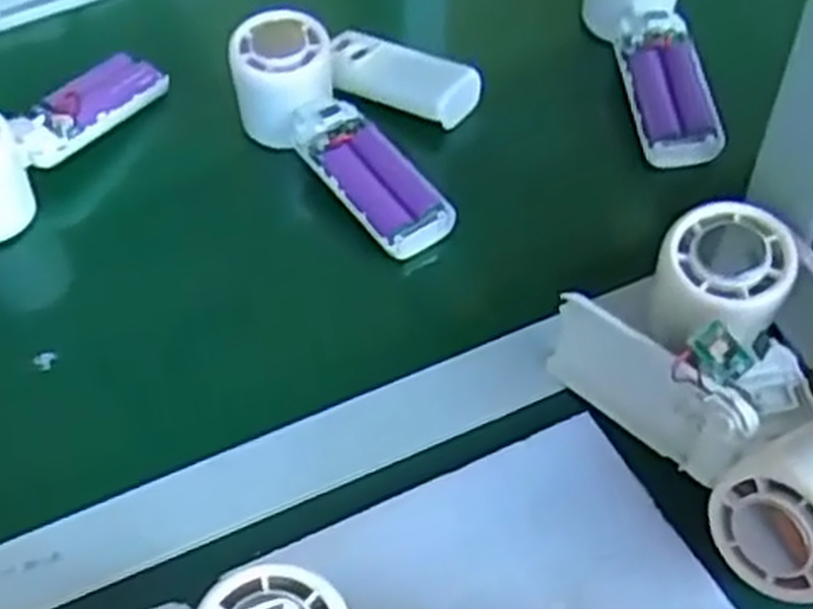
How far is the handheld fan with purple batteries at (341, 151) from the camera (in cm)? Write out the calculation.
Edge pixels: (245, 20), (415, 257)
Actual span ≈ 16.3 cm
Span in pixels = √((415 - 245)² + (257 - 20)²) = 292 px
Focal length ≈ 980 px
Distance = focal length · actual span / span in pixels = 980 · 16.3 / 292 = 54.7 cm
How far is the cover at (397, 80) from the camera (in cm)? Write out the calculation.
Edge pixels: (331, 56), (479, 103)
Actual span ≈ 9.3 cm
Span in pixels = √((479 - 331)² + (103 - 56)²) = 155 px
Distance = focal length · actual span / span in pixels = 980 · 9.3 / 155 = 58.8 cm
